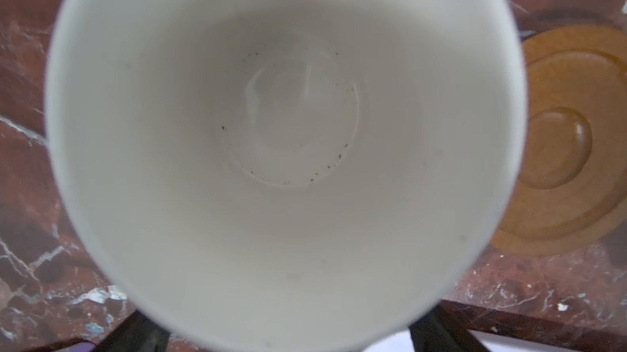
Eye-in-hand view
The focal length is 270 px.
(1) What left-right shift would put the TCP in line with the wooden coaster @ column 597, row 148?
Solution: Right by 0.158 m.
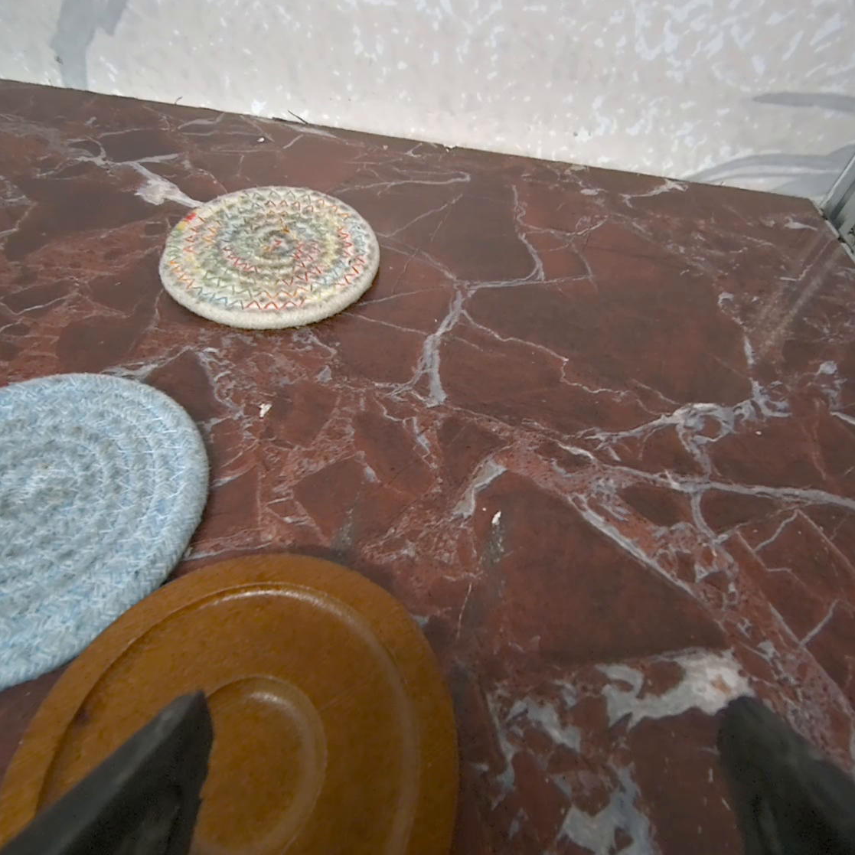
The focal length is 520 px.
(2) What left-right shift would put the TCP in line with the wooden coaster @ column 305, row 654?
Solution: Left by 0.042 m.
